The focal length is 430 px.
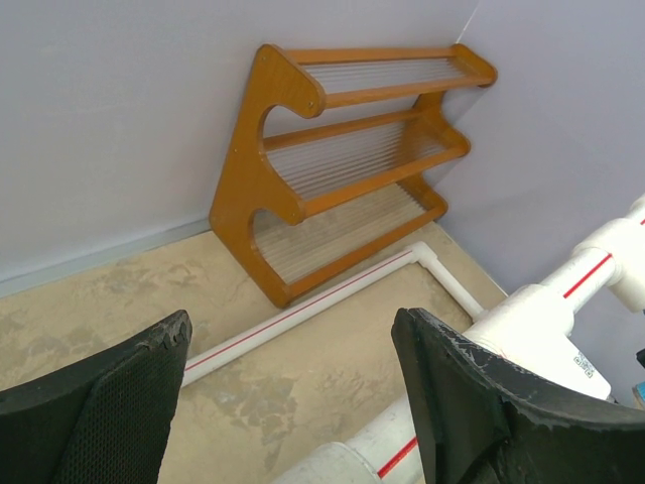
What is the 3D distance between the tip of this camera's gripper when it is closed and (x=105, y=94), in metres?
0.38

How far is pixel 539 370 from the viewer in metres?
0.18

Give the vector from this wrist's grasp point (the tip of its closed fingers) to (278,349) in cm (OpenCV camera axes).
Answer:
(-5.3, 12.0, 44.2)

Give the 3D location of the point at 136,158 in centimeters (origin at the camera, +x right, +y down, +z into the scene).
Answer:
(-21.6, -9.6, 50.3)

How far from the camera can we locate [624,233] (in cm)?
29.5

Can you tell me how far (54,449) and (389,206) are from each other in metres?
0.84

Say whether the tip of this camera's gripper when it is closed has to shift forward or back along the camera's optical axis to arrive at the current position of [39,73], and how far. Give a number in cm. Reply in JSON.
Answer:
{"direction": "forward", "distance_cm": 21.7}

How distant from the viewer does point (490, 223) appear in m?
0.88

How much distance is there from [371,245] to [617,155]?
0.42 m

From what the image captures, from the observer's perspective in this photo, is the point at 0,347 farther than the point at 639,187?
No

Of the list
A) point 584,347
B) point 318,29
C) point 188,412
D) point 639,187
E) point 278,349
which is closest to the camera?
point 188,412

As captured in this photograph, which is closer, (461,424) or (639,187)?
(461,424)

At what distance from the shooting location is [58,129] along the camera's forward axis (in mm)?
414

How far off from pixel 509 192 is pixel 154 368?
84.2 centimetres

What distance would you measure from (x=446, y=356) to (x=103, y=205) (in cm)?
52.0

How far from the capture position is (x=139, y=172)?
0.52m

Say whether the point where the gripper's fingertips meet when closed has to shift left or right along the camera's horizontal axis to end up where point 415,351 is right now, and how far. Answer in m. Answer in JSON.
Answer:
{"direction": "right", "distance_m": 0.036}

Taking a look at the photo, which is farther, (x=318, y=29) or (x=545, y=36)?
(x=545, y=36)

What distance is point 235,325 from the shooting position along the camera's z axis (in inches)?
23.25

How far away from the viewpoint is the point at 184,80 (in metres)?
0.46

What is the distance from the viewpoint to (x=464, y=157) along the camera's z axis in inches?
34.83

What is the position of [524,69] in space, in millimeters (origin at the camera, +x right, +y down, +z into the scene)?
(355, -303, 756)

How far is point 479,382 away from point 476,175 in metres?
0.85

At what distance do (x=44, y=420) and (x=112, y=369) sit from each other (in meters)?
0.02

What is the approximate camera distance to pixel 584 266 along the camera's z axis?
0.26m

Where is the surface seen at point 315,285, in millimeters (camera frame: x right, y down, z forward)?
(-10, 67, 664)

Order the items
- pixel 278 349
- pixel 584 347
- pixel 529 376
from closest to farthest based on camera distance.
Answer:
pixel 529 376, pixel 278 349, pixel 584 347
